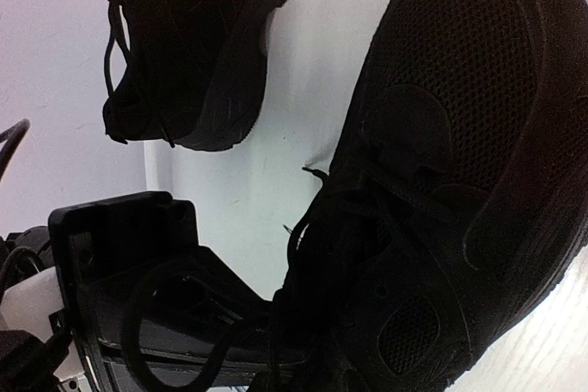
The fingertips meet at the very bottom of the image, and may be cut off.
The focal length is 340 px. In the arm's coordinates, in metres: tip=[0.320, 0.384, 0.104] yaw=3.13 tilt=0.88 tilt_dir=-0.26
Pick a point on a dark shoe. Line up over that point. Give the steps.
Dark shoe: at (191, 87)
Spot straight below the gripper: (353, 357)
Gap right in the image ~ -0.172 m
Gap up in the image ~ 0.098 m
Image right, in the arm's axes = (cos(yaw), sin(yaw)) = (cos(3.13), sin(3.13)) = (-1.000, 0.012)
Image up, in the arm's axes = (-sin(yaw), cos(yaw)) = (-0.012, -1.000)
Move = gap right * image right + gap up * image up = -0.172 * (-1.000, 0.012) + 0.098 * (-0.012, -1.000) = (0.171, -0.100) m
Goal = tip + move = (0.320, 0.384) + (0.171, -0.100) = (0.491, 0.284) m
Distance to move = sqrt(0.171**2 + (-0.100)**2) = 0.198 m
Already lined up (within 0.02 m)? 0.198 >= 0.02, so no
